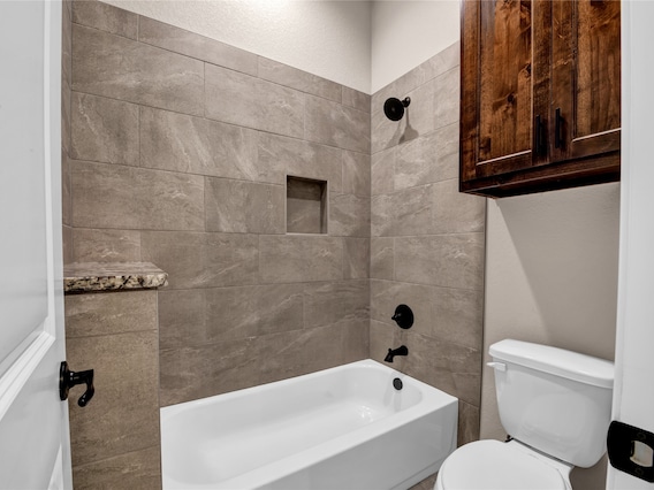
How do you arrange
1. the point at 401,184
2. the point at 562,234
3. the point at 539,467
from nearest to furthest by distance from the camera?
the point at 539,467
the point at 562,234
the point at 401,184

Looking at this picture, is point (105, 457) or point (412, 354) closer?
point (105, 457)

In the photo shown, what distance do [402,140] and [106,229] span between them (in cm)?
179

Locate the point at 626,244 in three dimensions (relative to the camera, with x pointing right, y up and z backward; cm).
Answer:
(36, 0, -40)

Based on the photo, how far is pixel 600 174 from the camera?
1.14 metres

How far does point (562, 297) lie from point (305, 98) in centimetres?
179

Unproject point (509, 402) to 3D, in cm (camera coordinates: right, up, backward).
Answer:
(79, -68, -140)

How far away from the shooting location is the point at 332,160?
2184 millimetres

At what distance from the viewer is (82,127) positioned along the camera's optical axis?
1428 mm

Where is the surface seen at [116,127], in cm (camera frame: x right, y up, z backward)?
(-102, 57, -151)

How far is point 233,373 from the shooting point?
72.3 inches

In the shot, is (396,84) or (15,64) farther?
(396,84)

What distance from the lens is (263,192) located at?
1917mm

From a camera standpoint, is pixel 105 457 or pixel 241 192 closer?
pixel 105 457

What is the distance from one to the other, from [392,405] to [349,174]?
1.58 metres

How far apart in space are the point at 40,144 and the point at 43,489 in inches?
18.5

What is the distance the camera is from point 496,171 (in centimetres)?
125

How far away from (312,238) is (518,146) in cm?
126

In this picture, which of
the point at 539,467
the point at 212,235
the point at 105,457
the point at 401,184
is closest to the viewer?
the point at 105,457

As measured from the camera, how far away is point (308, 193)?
7.15ft

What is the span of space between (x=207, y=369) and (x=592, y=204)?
6.54ft

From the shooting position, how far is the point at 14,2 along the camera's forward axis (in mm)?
330

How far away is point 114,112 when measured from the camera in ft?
4.93
